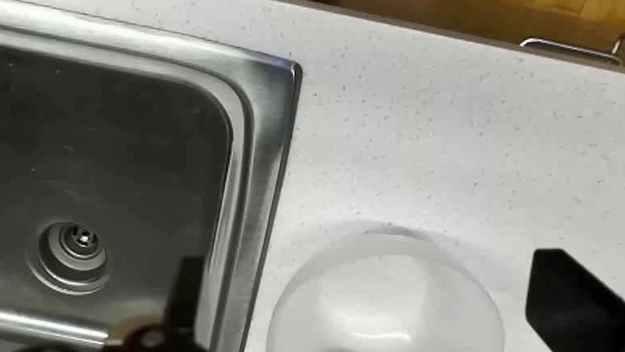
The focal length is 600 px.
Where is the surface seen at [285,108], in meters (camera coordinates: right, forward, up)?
(-0.024, 0.504, 0.057)

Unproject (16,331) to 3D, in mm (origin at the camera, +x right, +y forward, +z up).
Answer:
(-386, 736, -202)

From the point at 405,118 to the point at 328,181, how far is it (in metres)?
0.085

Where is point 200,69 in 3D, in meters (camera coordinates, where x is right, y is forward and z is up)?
(-0.093, 0.490, 0.088)

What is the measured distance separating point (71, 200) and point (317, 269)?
1.049 feet

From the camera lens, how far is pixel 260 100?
0.501 meters

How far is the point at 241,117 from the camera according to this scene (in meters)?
0.510

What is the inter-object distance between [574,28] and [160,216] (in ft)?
3.357

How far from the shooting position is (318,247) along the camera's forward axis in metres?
0.564

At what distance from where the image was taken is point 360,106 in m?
0.508

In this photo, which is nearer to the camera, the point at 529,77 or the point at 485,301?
the point at 529,77

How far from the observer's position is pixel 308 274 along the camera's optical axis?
0.563 meters

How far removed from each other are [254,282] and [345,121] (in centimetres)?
18.4

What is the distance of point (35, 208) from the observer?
2.253 feet

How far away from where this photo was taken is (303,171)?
20.90 inches

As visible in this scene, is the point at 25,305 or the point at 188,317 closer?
the point at 188,317

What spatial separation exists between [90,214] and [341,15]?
396 mm

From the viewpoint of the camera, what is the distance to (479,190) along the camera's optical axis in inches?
21.35

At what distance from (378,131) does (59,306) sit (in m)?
0.493

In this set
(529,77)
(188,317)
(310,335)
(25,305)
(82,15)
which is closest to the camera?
(188,317)

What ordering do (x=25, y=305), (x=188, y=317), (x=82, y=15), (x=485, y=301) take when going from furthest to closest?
(x=25, y=305), (x=485, y=301), (x=82, y=15), (x=188, y=317)

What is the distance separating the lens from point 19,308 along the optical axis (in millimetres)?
743

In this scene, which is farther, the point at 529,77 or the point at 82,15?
the point at 529,77
